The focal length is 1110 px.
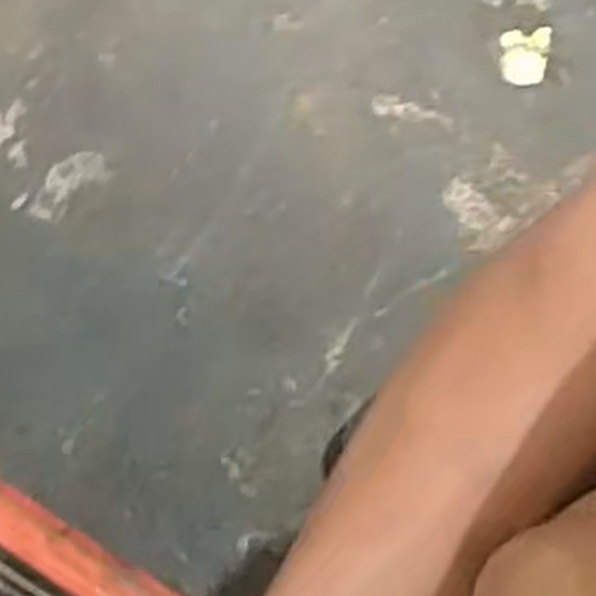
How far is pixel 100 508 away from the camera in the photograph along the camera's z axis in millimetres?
658

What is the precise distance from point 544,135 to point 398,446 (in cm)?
40.8

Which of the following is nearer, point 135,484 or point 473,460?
point 473,460

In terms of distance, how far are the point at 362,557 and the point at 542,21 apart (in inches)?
18.75

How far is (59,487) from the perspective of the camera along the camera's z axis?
656mm

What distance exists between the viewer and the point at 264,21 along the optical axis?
0.702m

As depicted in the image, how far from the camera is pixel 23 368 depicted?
67.0 centimetres

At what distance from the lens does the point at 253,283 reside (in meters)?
0.684

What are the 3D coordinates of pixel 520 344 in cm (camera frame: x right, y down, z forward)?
(6.6, 1.4, 34.2)

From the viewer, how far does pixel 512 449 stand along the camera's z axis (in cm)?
33.8

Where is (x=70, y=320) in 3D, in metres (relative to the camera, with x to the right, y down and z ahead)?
(-0.139, 0.013, 0.675)

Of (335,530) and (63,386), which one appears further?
(63,386)

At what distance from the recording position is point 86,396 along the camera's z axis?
0.670 m

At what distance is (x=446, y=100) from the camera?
704 millimetres

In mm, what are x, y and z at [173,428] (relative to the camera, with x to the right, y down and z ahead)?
(-75, 79, 667)

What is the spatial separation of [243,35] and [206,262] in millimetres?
141

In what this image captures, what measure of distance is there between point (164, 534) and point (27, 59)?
30.4 cm

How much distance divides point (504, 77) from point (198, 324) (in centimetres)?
23.9

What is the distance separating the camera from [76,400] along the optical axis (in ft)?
2.196

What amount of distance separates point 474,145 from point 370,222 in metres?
0.079
